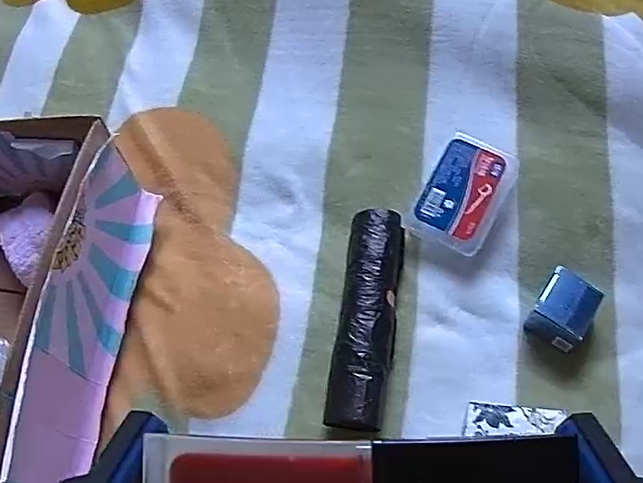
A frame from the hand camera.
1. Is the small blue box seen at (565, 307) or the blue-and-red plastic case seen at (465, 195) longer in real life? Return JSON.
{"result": "blue-and-red plastic case"}
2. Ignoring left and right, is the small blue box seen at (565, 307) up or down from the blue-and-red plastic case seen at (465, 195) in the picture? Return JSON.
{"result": "down"}
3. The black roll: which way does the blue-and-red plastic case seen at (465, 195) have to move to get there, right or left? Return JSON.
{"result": "left"}
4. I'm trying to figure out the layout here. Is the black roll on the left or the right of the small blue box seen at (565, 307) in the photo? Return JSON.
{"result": "left"}
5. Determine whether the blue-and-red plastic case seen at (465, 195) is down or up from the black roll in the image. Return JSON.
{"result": "up"}
